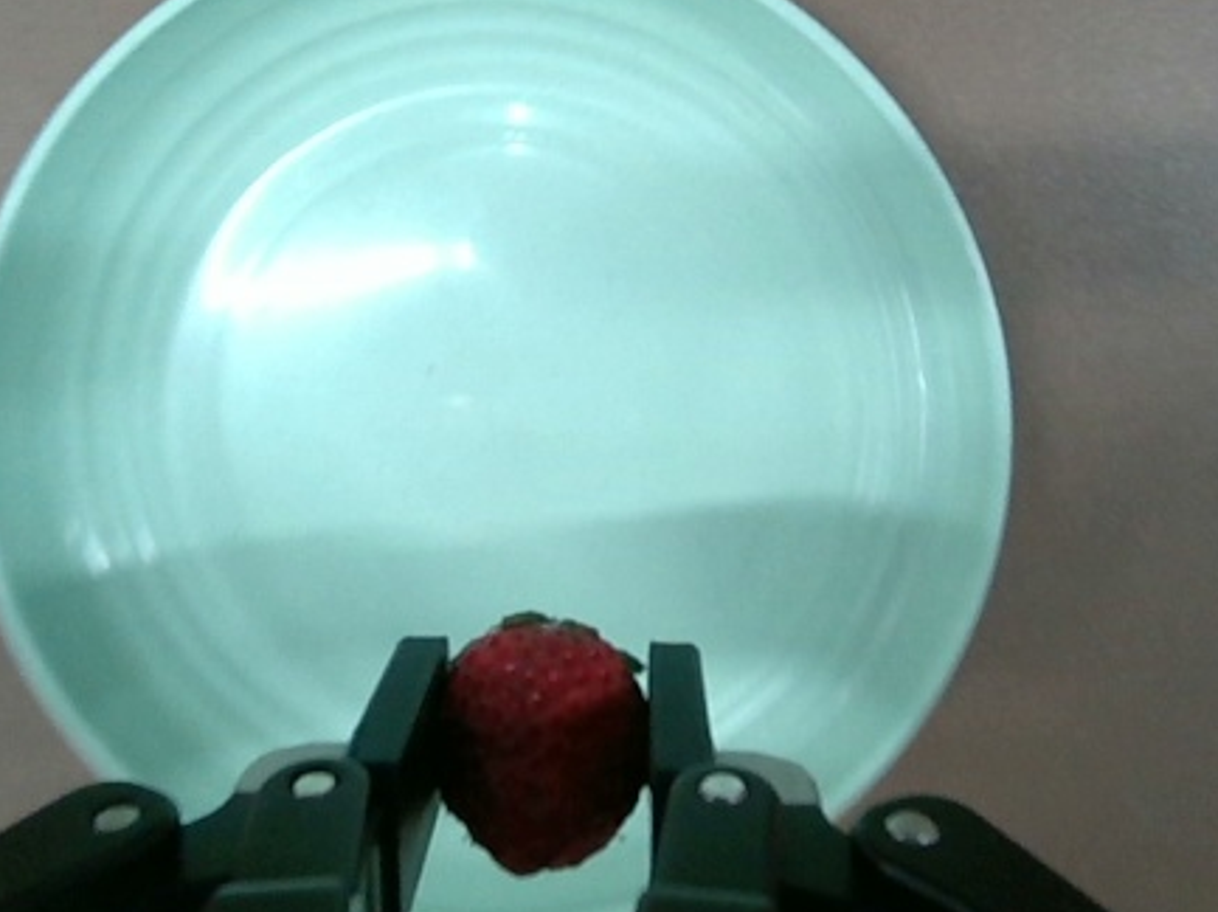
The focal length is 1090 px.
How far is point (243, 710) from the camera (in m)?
0.23
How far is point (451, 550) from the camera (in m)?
0.23
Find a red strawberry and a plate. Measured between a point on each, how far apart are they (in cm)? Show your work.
Red strawberry: pixel (544, 707), depth ~ 14.0 cm
Plate: pixel (476, 266), depth ~ 22.4 cm
Difference in the image plane ~ 6.5 cm
Depth difference = 22.4 - 14.0 = 8.4 cm
Total distance = sqrt(difference in the image plane**2 + depth difference**2) = sqrt(6.5**2 + 8.4**2) = 10.6 cm
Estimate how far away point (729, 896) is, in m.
0.09
